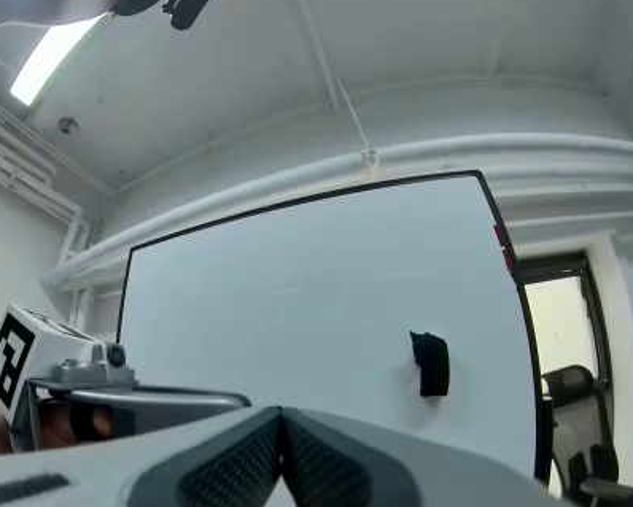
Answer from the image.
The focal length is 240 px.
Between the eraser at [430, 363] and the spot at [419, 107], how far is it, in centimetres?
Best guess: 200.6 cm.

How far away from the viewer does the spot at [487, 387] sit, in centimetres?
Maybe 41.3 cm.

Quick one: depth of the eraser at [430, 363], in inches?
17.2 in.

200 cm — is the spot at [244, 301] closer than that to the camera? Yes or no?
Yes.

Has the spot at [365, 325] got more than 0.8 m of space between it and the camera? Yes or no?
No.

